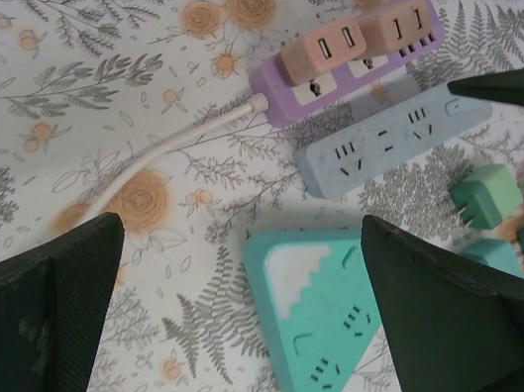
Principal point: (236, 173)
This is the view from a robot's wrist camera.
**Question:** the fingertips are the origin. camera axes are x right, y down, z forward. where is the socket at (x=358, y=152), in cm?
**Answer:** 8.9, -3.4, 13.8

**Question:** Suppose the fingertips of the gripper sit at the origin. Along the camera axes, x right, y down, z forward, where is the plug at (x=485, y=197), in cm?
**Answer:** 20.4, 0.1, 16.7

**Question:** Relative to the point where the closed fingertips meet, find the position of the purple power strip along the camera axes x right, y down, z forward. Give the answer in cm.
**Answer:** 3.3, -6.3, 12.3

